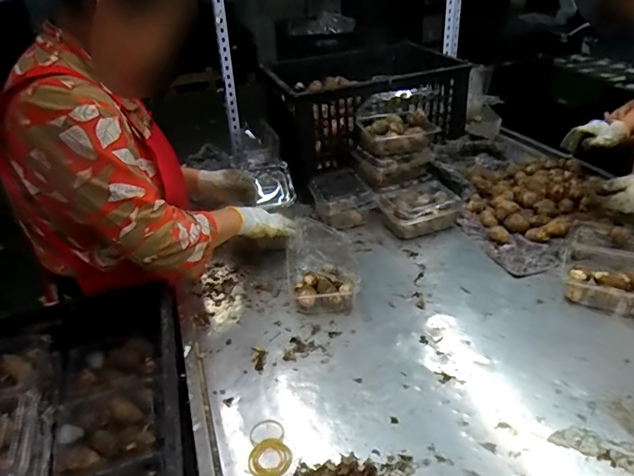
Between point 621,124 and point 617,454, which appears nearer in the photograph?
point 617,454

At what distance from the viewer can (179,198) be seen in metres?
0.96

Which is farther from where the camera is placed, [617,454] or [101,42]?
[101,42]

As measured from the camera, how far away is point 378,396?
70.4 cm

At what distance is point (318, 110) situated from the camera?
1110 mm

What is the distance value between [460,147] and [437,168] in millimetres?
158

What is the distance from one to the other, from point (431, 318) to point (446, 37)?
99.1 cm

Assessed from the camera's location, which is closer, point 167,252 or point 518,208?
point 167,252

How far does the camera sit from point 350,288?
2.803ft

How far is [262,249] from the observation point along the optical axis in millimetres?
1025

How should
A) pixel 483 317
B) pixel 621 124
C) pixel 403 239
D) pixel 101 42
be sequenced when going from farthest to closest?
pixel 621 124 > pixel 403 239 > pixel 483 317 > pixel 101 42

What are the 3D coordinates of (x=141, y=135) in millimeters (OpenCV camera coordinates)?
(-296, -172, 793)

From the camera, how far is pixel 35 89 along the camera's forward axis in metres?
0.67

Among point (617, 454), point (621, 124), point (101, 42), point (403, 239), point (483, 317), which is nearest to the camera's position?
point (617, 454)

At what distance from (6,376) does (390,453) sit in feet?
1.87

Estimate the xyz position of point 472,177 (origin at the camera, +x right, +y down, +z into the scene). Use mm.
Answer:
(387, -151, 1175)

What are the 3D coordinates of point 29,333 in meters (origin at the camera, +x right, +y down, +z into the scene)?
(-0.496, 0.164, 0.813)

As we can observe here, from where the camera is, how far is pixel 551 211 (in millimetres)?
1066

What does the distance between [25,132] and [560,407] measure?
2.802 ft

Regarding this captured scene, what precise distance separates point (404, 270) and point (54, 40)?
718 millimetres

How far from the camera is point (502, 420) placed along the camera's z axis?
0.66m

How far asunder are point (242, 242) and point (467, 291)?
47.8cm

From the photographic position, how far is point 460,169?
1182mm
